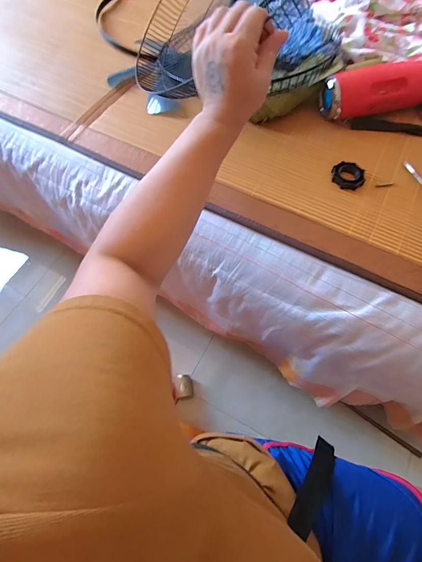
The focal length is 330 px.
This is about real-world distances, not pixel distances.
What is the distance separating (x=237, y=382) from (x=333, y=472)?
481 millimetres

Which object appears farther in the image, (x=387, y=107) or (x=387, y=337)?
(x=387, y=107)

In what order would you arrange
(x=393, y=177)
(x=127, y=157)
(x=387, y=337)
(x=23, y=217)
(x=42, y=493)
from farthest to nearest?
(x=23, y=217) → (x=127, y=157) → (x=393, y=177) → (x=387, y=337) → (x=42, y=493)

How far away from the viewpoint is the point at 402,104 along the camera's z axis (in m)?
0.56

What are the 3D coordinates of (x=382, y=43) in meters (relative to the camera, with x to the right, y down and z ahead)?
(0.375, -0.520, 0.643)

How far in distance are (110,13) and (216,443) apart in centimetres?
97.1

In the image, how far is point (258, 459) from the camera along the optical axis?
0.47 m

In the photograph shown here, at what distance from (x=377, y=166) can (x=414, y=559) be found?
1.822ft

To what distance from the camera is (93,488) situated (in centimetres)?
14.4

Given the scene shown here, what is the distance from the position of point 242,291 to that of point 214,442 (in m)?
0.22

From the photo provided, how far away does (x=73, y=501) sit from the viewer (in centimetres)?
13.8

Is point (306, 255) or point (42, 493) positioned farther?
point (306, 255)

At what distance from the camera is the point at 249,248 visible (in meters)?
0.52

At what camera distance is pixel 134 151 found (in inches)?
23.15

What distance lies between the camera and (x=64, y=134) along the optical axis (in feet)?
2.01

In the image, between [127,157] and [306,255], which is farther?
[127,157]

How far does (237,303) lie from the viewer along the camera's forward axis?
1.896ft

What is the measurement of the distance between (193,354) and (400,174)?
2.343ft

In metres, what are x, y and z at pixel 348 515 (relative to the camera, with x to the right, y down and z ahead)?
(0.183, 0.304, 0.460)

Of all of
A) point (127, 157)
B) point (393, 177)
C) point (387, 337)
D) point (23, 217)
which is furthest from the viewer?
point (23, 217)

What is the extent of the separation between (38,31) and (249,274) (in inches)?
30.62

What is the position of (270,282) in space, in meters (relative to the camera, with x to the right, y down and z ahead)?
(0.096, -0.002, 0.519)

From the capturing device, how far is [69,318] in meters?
0.23
